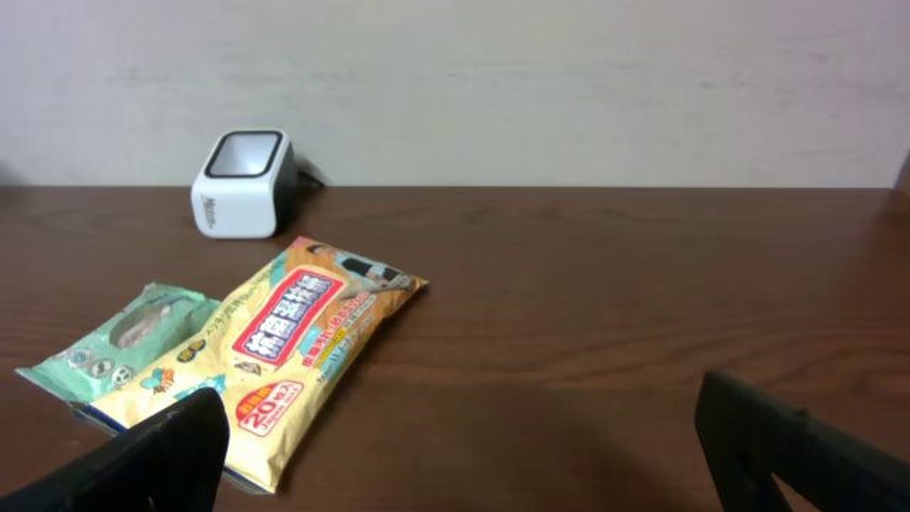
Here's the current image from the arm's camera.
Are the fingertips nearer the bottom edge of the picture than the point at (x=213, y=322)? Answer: Yes
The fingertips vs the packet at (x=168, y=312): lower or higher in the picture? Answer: Lower
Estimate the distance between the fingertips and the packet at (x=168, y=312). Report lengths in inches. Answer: Approx. 12.2 in
